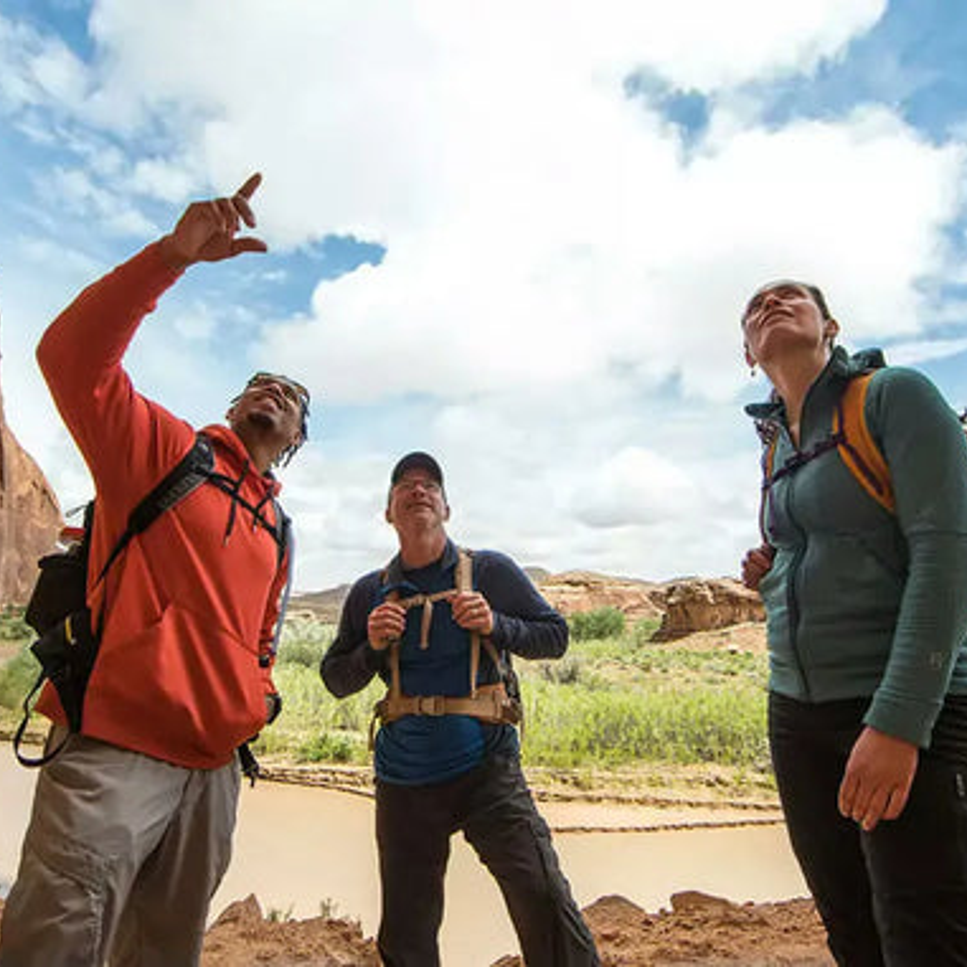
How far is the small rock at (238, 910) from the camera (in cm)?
352.9
